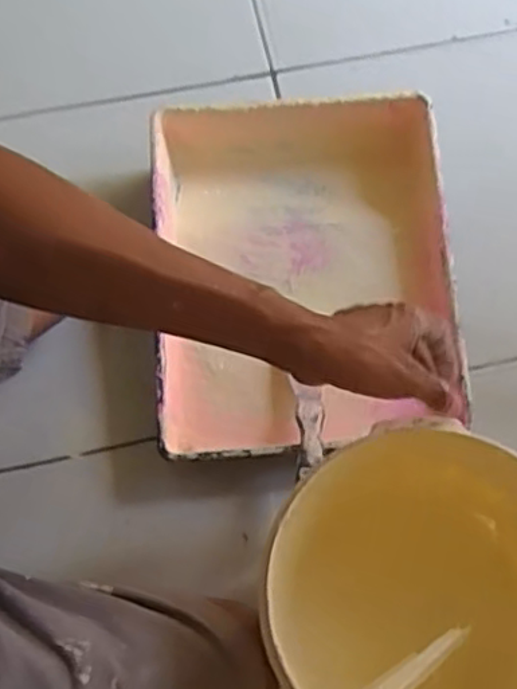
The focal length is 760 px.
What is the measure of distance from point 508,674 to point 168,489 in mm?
332

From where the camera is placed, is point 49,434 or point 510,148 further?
point 510,148

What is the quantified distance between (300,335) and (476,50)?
0.61 m

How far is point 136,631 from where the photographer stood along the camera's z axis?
0.52m

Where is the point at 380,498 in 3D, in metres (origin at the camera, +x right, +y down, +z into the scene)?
(0.101, 0.127, 0.616)

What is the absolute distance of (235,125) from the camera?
76.4cm

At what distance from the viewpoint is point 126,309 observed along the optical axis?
1.415 ft

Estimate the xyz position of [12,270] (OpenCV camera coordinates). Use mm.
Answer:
(-123, -37, 402)

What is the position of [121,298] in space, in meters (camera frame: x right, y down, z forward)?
(-0.073, -0.024, 0.423)

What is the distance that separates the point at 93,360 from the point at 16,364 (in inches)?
3.19

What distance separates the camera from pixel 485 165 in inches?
34.04

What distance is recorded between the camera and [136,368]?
72.5 cm

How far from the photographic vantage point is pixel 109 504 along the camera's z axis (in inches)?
28.08

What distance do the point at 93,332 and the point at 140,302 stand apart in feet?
1.03

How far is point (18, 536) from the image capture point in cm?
70.9

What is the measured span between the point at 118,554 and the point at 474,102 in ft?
2.08

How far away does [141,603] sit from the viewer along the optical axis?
1.791 feet

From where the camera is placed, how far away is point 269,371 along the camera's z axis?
0.71 meters

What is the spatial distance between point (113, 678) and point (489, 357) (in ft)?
1.47
